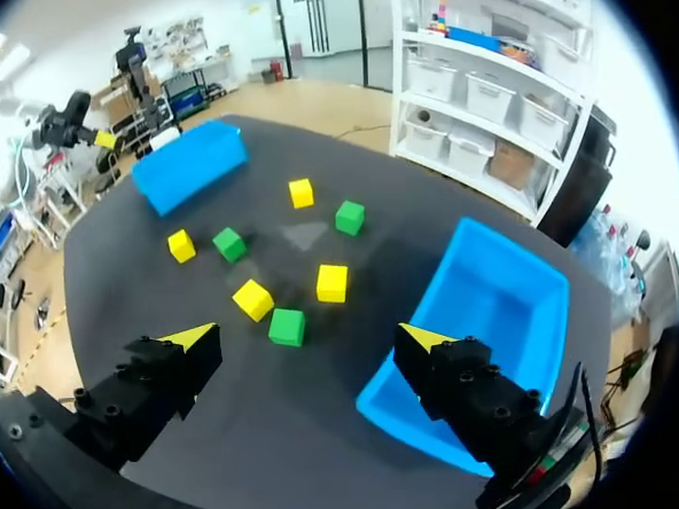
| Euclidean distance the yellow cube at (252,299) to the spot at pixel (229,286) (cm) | 6.4 |
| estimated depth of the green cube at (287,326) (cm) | 22.4 |
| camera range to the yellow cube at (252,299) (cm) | 24.3 |
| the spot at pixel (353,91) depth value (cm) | 279.1 |
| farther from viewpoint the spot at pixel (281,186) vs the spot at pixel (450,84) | spot at pixel (450,84) |
